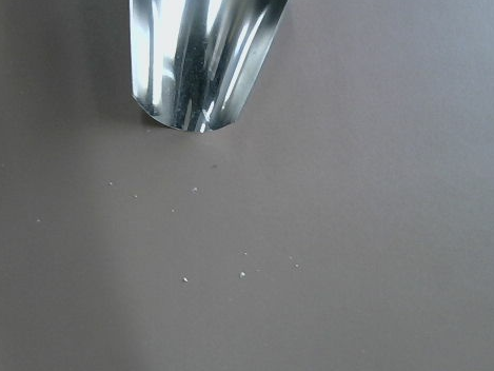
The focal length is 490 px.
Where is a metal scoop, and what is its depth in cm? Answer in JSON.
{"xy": [209, 1], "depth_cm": 30.0}
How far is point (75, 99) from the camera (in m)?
0.32
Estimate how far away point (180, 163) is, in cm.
32.9
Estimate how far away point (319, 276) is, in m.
0.34
